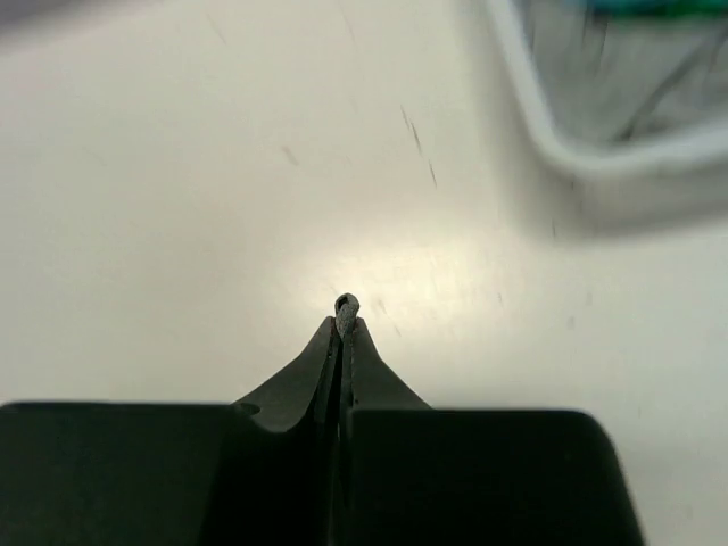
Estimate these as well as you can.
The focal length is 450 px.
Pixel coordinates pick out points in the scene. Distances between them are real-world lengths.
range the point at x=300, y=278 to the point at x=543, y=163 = 210 mm
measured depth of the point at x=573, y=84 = 302 mm
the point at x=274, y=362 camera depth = 360 mm
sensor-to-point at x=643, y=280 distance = 312 mm
